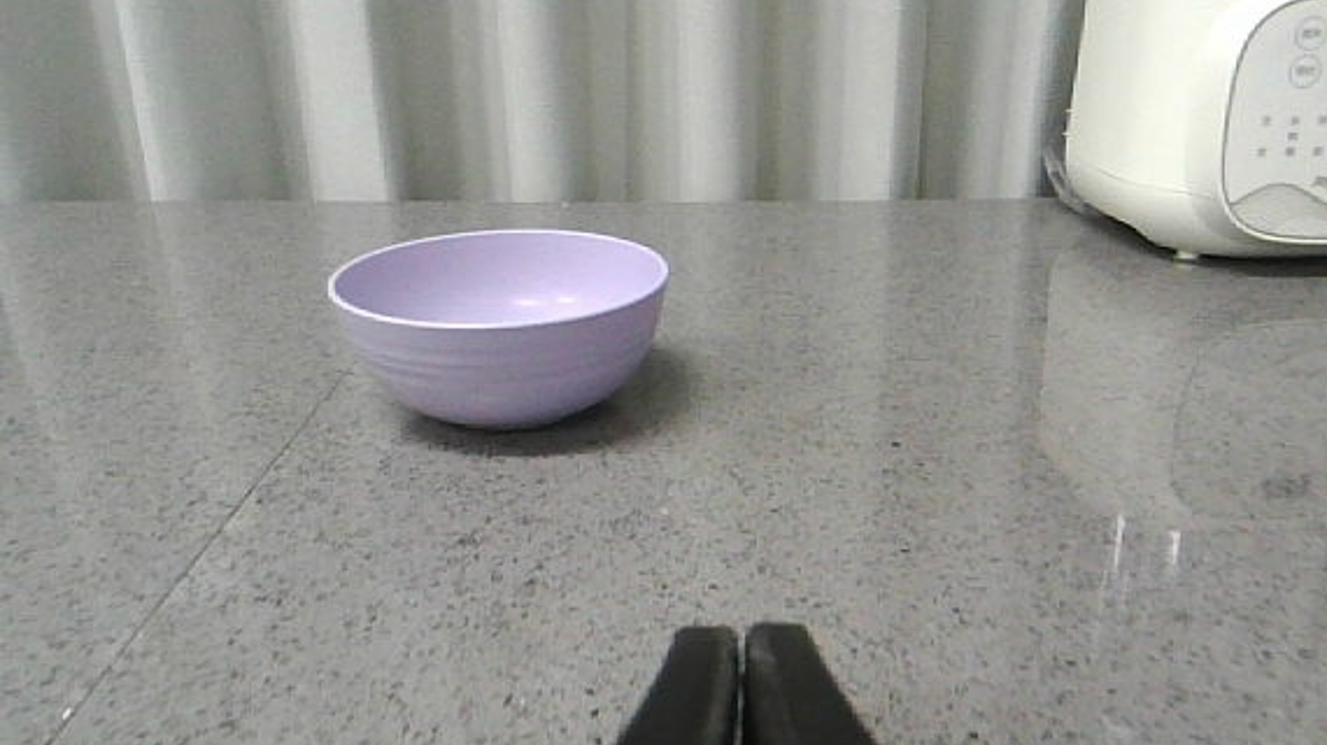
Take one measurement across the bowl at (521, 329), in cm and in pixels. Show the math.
Actual span ~ 11.5 cm
Opposite edges: (343, 329), (655, 329)
Span in pixels = 655 - 343 = 312 px
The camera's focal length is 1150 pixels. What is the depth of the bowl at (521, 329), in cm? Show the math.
Distance = focal length * actual span / span in pixels = 1150 * 11.5 / 312 = 42.4 cm
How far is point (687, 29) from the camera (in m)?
0.80
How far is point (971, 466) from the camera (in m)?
0.43
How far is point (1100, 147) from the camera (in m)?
0.71
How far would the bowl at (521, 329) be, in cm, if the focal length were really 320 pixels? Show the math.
Distance = focal length * actual span / span in pixels = 320 * 11.5 / 312 = 11.8 cm
